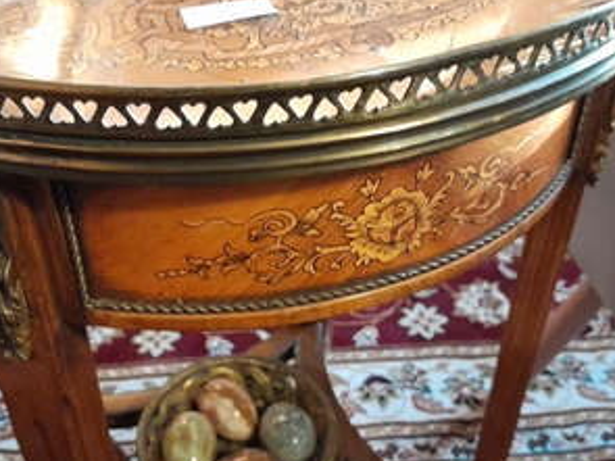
Q1. Camera distance of the wooden table leg seen at <515, 372>?
A1. About 91.2 centimetres

Q2. Tell me how far into the scene the brass basket sits, measured from the camera.
A2. About 108.4 centimetres

